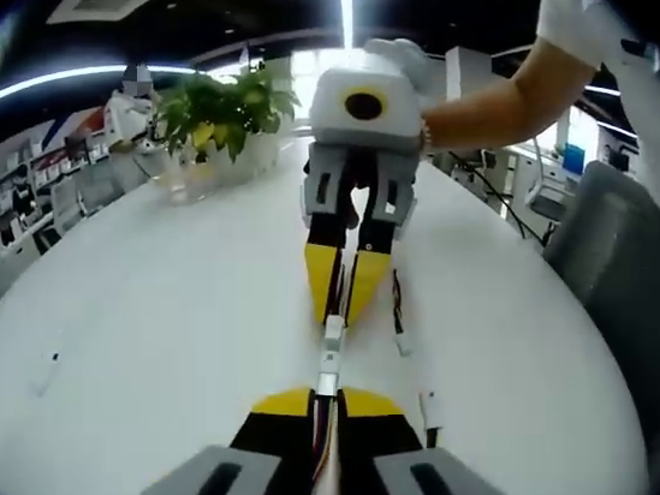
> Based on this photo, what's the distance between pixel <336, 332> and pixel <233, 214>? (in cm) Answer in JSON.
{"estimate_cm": 33.2}
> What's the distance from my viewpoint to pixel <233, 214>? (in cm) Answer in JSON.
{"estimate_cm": 41.0}
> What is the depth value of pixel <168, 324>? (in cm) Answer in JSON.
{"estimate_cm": 18.9}
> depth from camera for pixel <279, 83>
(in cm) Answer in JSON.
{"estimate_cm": 52.6}
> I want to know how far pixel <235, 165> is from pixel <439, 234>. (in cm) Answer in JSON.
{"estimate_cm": 48.0}
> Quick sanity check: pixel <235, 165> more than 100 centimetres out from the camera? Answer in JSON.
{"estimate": false}
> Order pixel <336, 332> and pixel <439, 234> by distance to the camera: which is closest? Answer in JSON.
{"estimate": "pixel <336, 332>"}
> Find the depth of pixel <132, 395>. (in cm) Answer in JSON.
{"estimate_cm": 12.1}
